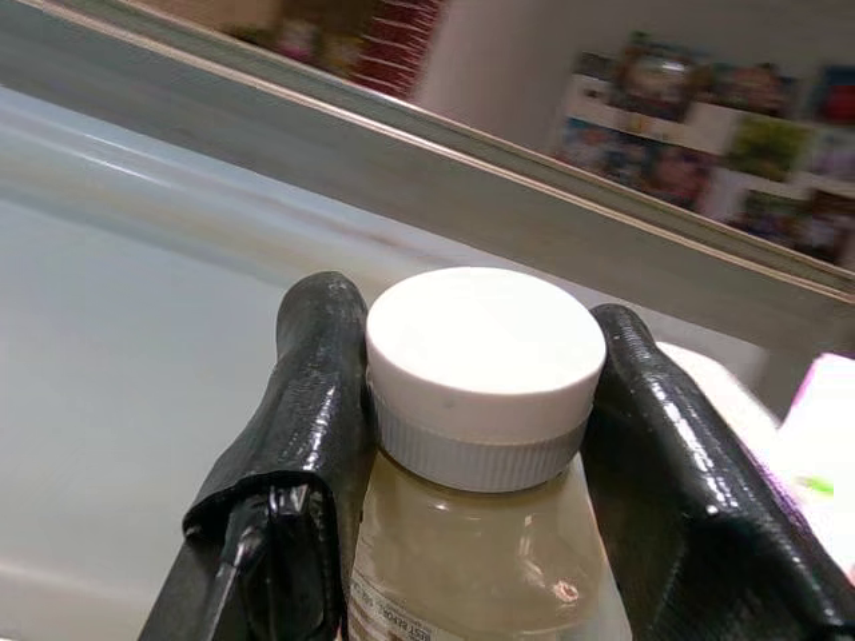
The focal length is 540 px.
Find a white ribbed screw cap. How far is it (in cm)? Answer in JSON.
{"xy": [485, 361], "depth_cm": 7.0}
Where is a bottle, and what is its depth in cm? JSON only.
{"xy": [473, 534], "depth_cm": 7.8}
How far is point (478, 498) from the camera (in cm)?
7.6
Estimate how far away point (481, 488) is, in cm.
7.5
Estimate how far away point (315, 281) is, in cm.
9.3
